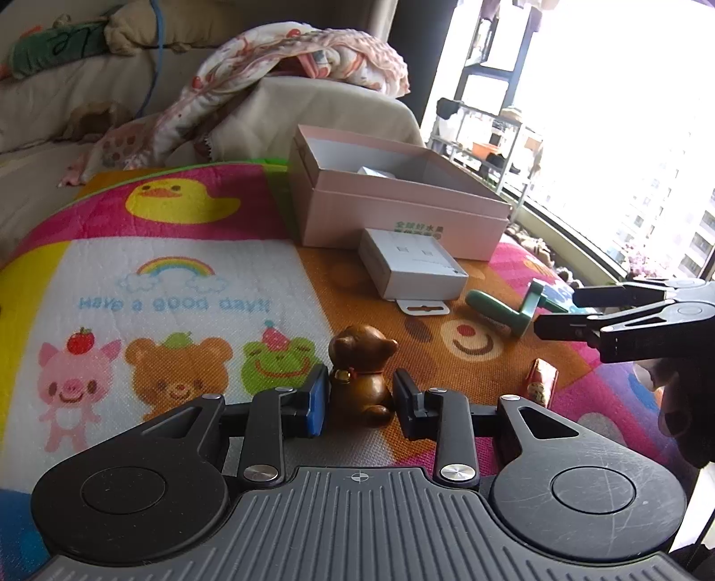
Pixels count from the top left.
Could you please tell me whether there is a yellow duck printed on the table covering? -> Yes, a yellow duck is printed on the table covering.
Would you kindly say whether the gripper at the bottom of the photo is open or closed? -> Partly open, around a small brown figure.
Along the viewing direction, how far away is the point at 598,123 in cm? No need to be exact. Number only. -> 167
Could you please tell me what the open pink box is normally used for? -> It is normally used for holding and storing items.
